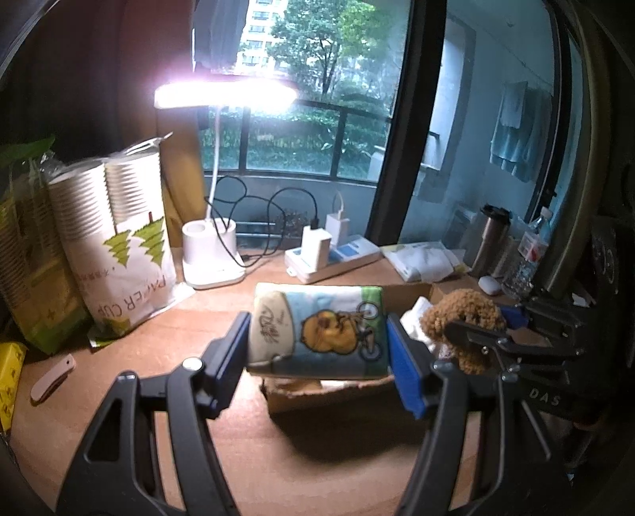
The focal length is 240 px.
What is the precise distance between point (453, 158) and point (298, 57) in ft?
6.711

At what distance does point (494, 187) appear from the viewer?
1.522m

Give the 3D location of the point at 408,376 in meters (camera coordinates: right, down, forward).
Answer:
(0.034, 0.044, 0.077)

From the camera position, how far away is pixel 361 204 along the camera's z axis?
2.044 ft

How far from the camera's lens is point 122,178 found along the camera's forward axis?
0.186 meters

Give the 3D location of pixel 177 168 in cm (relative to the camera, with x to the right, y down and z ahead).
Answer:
(-21.7, -13.8, 32.1)

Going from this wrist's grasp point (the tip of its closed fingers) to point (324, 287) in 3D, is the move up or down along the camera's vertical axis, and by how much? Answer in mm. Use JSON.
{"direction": "up", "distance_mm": 19}

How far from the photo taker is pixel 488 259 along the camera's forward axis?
0.470 m

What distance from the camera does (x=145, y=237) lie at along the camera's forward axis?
229 millimetres

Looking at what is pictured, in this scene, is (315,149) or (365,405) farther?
(315,149)

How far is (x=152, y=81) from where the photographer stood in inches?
8.40

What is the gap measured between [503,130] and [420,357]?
208.6cm

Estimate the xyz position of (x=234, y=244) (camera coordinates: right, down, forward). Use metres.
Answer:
(-0.136, -0.020, 0.392)

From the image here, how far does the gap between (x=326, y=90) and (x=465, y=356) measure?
532mm

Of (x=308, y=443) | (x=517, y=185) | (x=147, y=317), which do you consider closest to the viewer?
(x=308, y=443)

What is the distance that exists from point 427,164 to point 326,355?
7.927 ft

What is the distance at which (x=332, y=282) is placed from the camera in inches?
16.36

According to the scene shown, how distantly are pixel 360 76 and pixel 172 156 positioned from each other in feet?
1.398

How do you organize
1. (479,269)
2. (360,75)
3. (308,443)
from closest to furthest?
(308,443), (360,75), (479,269)

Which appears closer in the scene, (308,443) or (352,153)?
(308,443)

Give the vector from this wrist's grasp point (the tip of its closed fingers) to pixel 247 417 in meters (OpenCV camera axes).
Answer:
(-0.068, 0.127, 0.067)

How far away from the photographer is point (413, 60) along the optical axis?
387 mm

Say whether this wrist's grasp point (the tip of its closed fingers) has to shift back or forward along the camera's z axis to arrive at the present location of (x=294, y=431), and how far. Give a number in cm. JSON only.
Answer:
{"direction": "forward", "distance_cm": 6.4}

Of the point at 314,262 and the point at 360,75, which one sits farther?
the point at 360,75

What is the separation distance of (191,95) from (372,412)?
37.2 centimetres

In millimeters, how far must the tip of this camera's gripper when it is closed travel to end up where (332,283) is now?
284

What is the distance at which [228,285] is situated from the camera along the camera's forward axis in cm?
36.5
